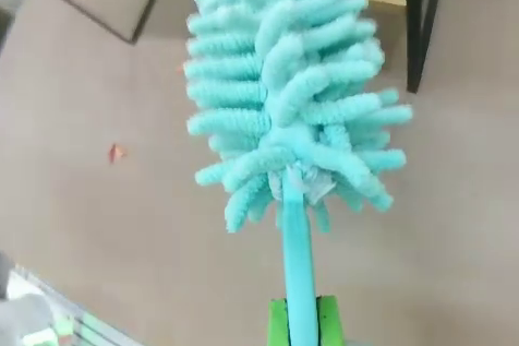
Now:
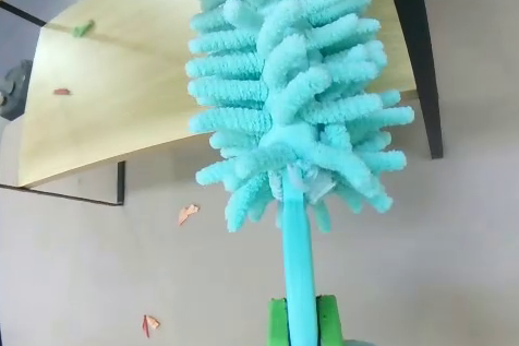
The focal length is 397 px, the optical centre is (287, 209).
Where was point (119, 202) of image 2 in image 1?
[132, 40]
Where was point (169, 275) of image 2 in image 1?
[152, 115]
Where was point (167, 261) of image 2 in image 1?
[154, 102]
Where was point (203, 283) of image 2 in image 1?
[180, 128]
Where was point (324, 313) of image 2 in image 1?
on the gripper
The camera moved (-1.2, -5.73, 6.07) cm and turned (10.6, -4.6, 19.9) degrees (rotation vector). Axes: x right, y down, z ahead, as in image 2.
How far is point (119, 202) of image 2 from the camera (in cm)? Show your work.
Same point in image 1: (132, 40)
Lens distortion: too large to triangulate
Estimated depth ≈ 57.9 cm
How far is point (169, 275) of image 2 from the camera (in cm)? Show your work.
Same point in image 1: (152, 115)
Lens distortion: too large to triangulate
Estimated depth ≈ 51.6 cm
